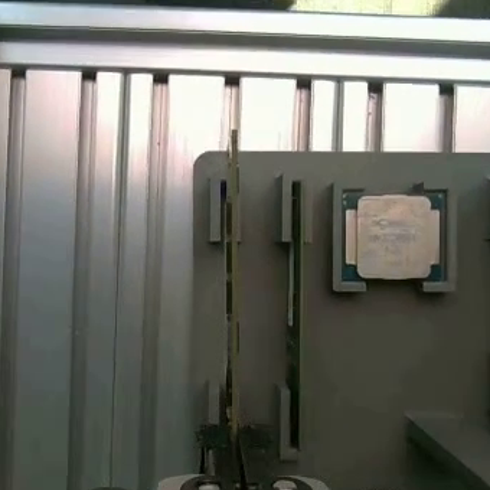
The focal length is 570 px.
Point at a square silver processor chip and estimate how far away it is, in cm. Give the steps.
Location: (395, 229)
Endpoints: (346, 237), (440, 237)
Size in pixels = 440 − 346 = 94 px
True size ≈ 4.9 cm
Depth = focal length × true size / size in pixels = 570 × 4.9 / 94 = 29.7 cm
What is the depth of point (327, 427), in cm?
30.7
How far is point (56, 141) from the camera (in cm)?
31.6
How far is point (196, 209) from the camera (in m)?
0.311
